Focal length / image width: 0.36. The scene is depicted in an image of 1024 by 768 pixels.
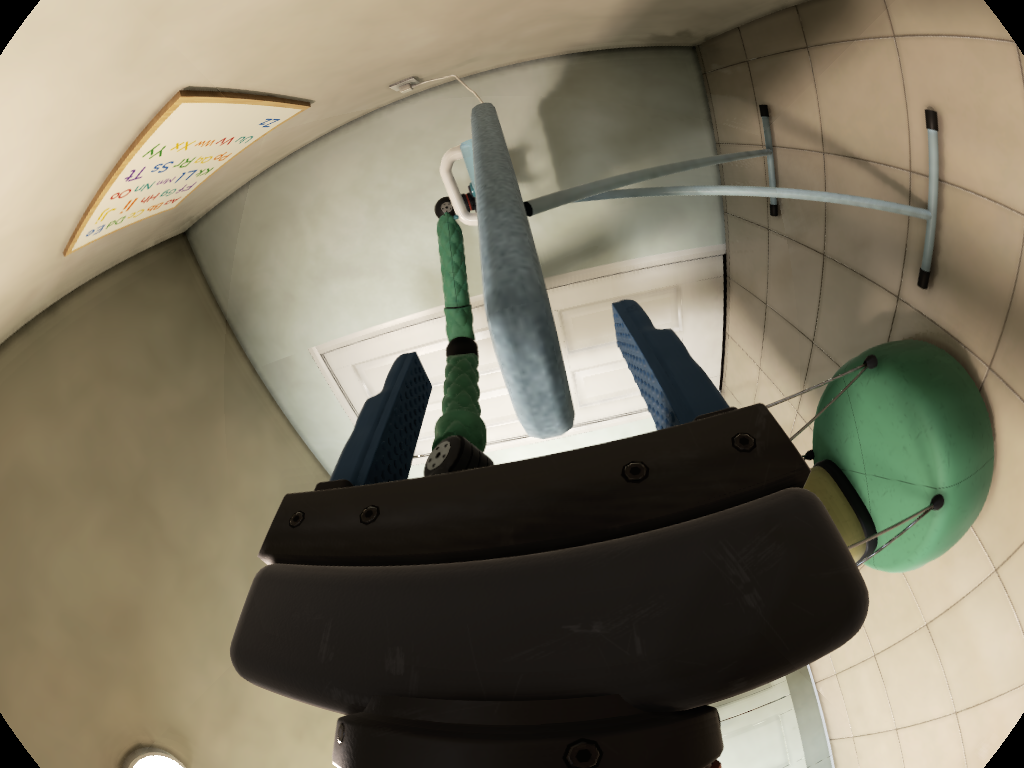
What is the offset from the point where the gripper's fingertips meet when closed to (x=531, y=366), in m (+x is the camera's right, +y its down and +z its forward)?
(0.007, 0.008, 0.009)

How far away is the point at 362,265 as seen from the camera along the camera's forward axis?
56.09 inches

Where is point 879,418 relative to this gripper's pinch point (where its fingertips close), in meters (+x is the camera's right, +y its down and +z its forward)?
(0.740, 0.085, 0.320)

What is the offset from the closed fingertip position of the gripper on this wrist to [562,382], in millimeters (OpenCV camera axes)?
(22, 15, 18)

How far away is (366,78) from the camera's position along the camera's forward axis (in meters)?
0.703

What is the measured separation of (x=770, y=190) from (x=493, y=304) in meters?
0.743

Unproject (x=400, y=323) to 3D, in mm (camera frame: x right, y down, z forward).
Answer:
(-503, -273, 1588)

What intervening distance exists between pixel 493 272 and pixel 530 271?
0.057ft

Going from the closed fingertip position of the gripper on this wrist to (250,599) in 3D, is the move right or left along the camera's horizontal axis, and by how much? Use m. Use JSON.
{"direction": "left", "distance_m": 0.054}

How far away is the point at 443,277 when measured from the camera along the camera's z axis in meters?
1.187

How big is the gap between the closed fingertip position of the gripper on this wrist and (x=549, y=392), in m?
0.031

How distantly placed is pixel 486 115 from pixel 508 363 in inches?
11.80

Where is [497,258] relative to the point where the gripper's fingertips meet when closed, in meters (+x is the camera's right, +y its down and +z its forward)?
(-0.009, -0.044, 0.016)

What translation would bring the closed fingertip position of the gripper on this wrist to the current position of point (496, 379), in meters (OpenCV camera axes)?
(-0.077, -0.006, 1.632)

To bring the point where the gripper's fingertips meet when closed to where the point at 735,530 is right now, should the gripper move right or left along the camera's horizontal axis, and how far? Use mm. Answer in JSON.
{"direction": "right", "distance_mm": 30}

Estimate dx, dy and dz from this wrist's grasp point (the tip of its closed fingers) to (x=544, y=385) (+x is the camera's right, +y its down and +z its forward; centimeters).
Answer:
(1.3, 1.6, 1.5)

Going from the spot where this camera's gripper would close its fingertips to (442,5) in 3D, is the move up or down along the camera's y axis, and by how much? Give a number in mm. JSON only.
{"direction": "up", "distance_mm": 719}

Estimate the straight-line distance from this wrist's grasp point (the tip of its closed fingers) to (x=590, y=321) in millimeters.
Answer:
1523

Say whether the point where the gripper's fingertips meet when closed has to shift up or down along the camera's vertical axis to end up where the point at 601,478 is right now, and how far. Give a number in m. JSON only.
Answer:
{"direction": "down", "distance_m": 0.032}

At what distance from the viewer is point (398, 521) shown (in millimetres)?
62
